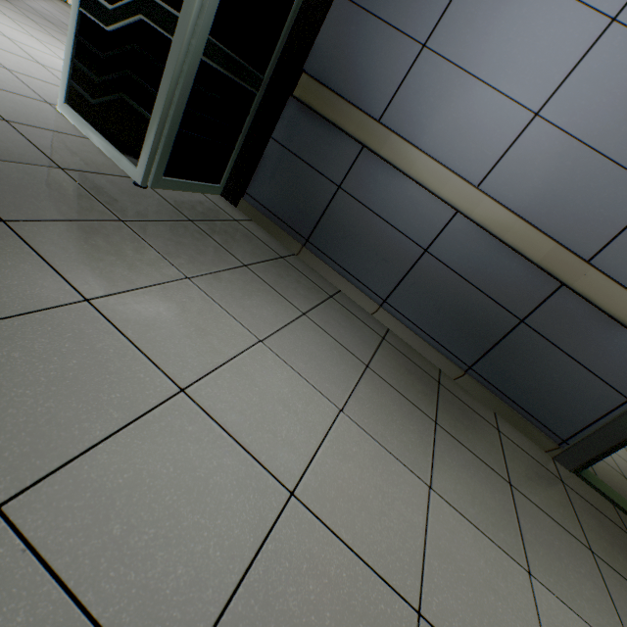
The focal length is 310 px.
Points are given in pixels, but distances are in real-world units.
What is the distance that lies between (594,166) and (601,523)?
7.12ft

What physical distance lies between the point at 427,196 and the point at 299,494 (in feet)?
6.62

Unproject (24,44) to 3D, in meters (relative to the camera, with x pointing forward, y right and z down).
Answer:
(3.11, -2.87, -2.67)

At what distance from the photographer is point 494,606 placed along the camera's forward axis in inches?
42.8

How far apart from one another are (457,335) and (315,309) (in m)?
1.11

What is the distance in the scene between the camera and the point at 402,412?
5.58ft

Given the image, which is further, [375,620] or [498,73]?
[498,73]

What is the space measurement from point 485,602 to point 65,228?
2.20m

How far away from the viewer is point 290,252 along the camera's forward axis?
105 inches

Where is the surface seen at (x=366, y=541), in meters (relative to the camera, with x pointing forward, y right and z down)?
(1.02, 0.17, 0.74)

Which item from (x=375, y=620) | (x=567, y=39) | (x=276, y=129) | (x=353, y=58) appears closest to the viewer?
(x=375, y=620)

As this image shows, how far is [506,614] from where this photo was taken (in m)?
1.09

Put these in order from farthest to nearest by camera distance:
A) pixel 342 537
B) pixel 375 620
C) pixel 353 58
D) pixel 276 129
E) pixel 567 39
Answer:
1. pixel 276 129
2. pixel 353 58
3. pixel 567 39
4. pixel 342 537
5. pixel 375 620

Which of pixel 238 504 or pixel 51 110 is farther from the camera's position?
pixel 51 110

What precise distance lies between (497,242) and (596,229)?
52 centimetres

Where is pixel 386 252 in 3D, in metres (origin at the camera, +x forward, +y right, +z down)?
(2.40, 0.56, -0.47)

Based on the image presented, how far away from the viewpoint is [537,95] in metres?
1.83

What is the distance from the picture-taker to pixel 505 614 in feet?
3.56

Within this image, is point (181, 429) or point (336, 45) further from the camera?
point (336, 45)

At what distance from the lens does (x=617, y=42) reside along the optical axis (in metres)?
1.66

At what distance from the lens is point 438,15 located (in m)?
1.91

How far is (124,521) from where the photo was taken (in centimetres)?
73

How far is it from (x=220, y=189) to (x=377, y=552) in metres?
2.76
